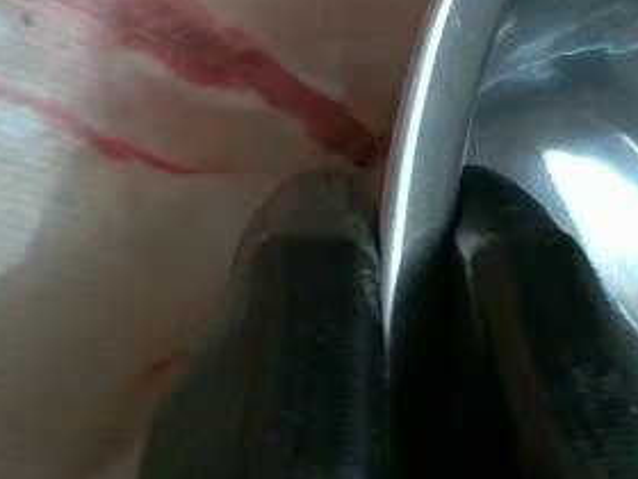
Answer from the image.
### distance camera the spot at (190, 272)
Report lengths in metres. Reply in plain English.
The camera sees the spot at (190, 272) at a depth of 0.115 m.

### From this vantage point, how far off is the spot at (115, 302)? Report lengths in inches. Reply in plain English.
The spot at (115, 302) sits 4.3 in from the camera.

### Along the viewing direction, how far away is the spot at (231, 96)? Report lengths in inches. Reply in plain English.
The spot at (231, 96) sits 4.8 in from the camera.

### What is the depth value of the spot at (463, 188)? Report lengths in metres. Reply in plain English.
The spot at (463, 188) has a depth from the camera of 0.097 m.

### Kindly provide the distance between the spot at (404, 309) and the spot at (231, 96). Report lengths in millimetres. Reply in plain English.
Taking depth into account, the spot at (404, 309) and the spot at (231, 96) are 50 mm apart.

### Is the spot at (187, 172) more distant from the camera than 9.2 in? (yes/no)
no

